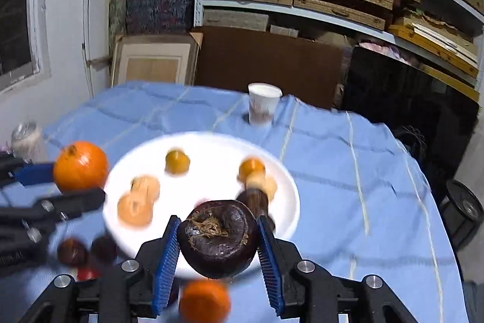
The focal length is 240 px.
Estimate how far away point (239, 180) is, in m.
0.358
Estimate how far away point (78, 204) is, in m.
0.126
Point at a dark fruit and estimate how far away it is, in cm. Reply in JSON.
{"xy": [218, 237], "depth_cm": 10.8}
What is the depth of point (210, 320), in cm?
17.2
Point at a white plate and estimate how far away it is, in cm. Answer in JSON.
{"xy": [216, 156], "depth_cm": 39.1}
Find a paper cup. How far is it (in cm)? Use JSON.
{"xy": [265, 96], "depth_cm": 46.7}
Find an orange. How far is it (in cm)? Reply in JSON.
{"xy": [203, 299], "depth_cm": 17.8}
